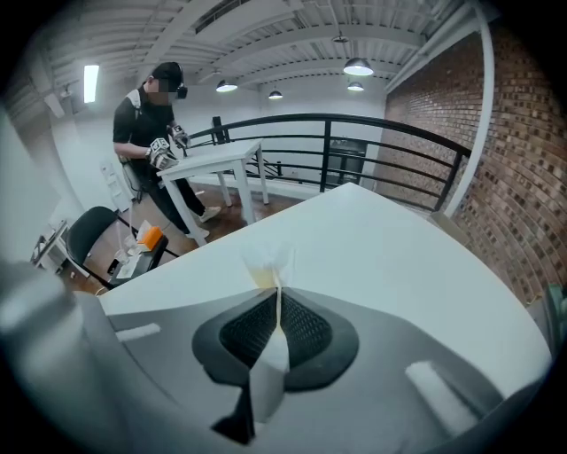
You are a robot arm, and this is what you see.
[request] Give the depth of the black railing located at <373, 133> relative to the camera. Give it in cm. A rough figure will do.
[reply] 413 cm
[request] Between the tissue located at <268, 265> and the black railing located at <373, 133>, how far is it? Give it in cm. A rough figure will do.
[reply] 654 cm
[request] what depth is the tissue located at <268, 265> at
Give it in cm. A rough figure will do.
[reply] 13 cm
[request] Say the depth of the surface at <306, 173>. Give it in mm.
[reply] 5226 mm
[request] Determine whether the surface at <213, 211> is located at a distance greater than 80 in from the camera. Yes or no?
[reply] No
